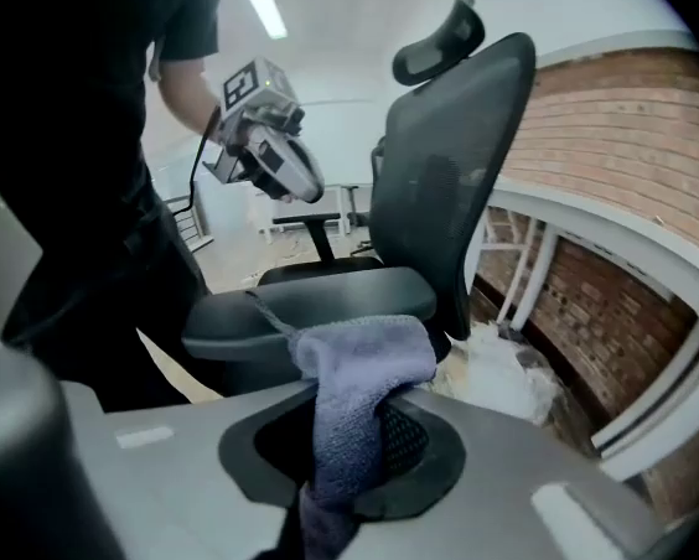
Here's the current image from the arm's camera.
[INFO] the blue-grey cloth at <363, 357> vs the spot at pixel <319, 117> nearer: the blue-grey cloth at <363, 357>
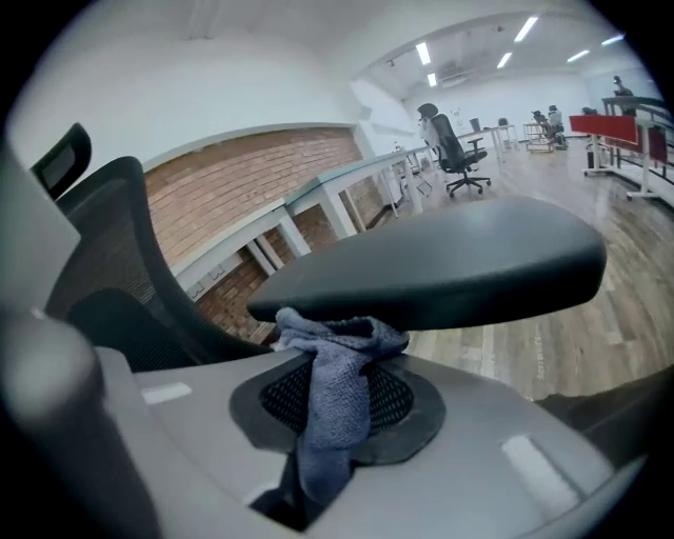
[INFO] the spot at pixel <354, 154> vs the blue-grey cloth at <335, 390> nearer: the blue-grey cloth at <335, 390>
